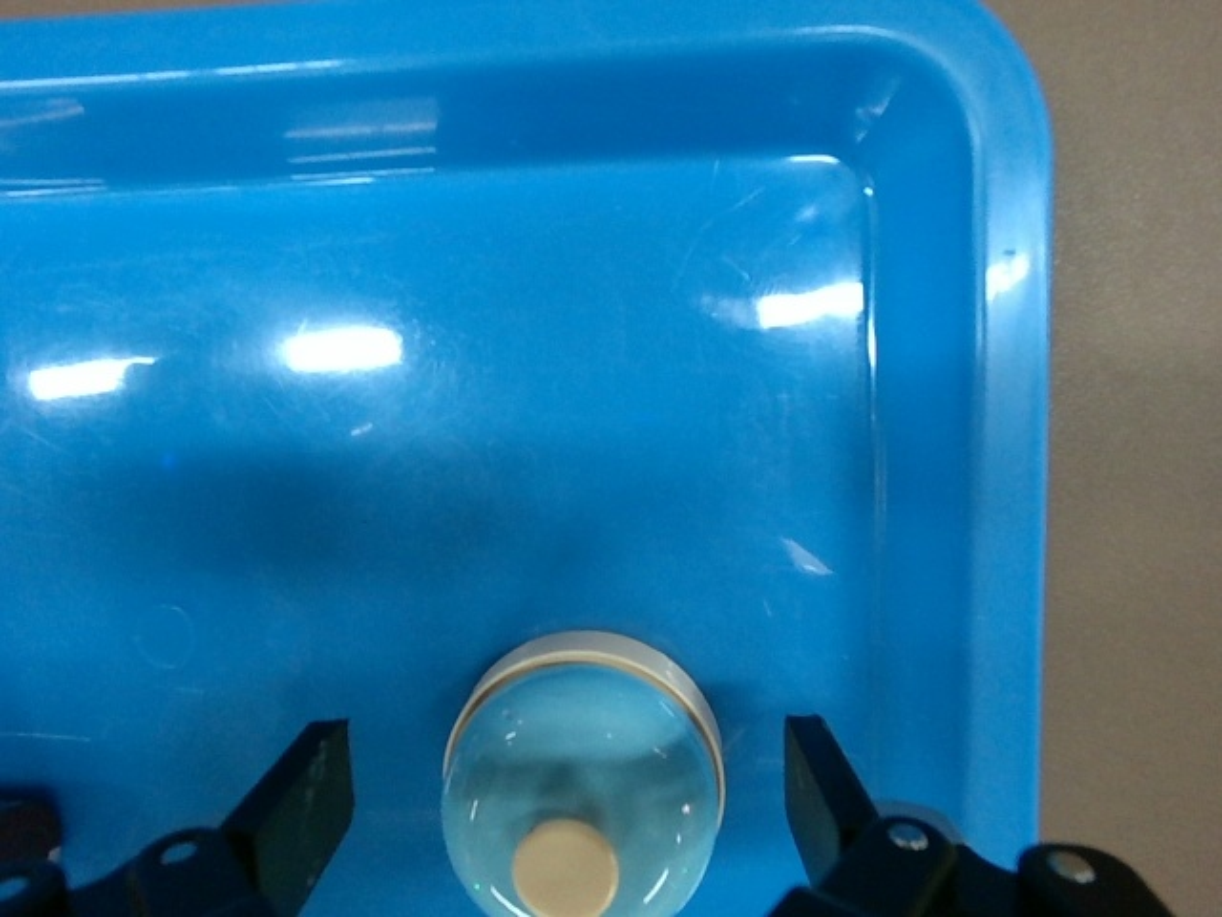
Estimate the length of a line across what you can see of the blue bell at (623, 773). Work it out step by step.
True span ~ 6.1 cm
Opposite edges: (443, 773), (724, 773)
Apparent span = 724 - 443 = 281 px
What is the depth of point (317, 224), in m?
0.170
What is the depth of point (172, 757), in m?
0.186
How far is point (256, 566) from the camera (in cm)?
17.9
